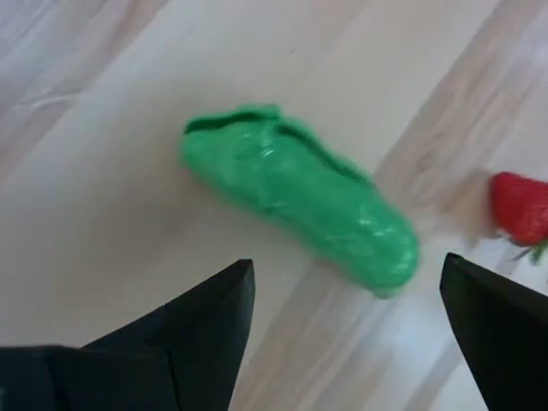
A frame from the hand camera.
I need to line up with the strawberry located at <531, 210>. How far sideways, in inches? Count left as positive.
-3.3
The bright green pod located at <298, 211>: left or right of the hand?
left
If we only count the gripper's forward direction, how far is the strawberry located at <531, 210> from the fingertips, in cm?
5.1
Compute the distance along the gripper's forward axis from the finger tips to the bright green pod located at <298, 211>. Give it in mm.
6
